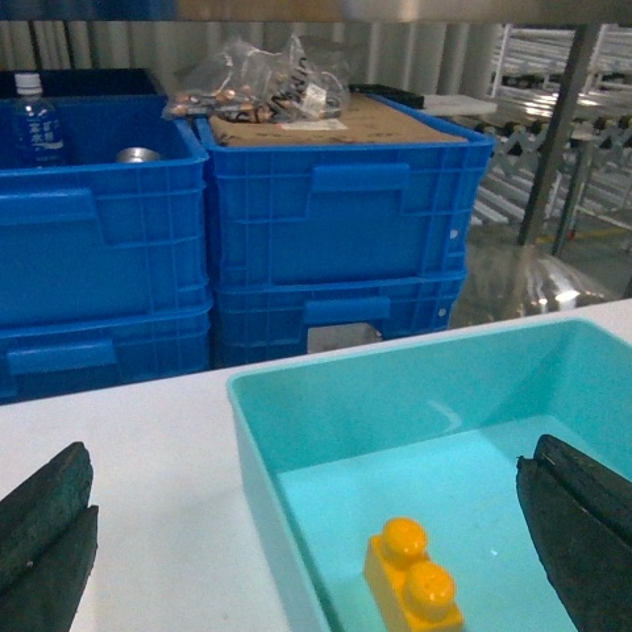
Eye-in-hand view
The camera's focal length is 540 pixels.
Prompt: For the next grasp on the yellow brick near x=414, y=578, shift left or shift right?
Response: right

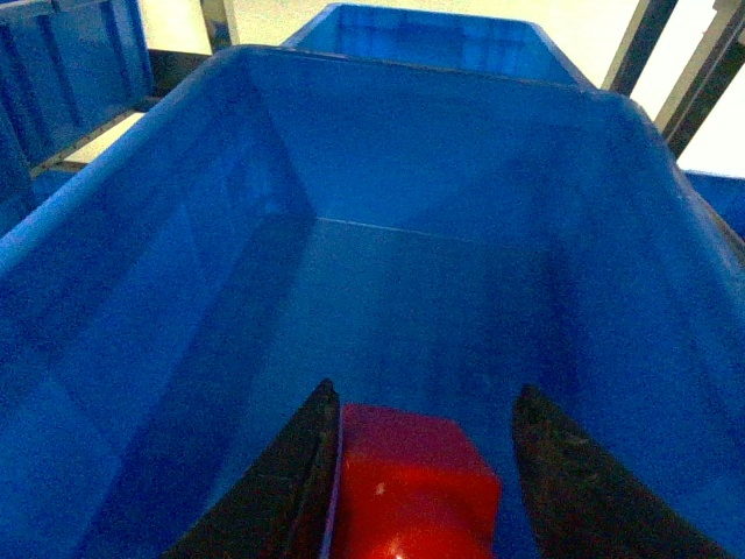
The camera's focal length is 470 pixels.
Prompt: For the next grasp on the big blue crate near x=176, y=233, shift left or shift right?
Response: left

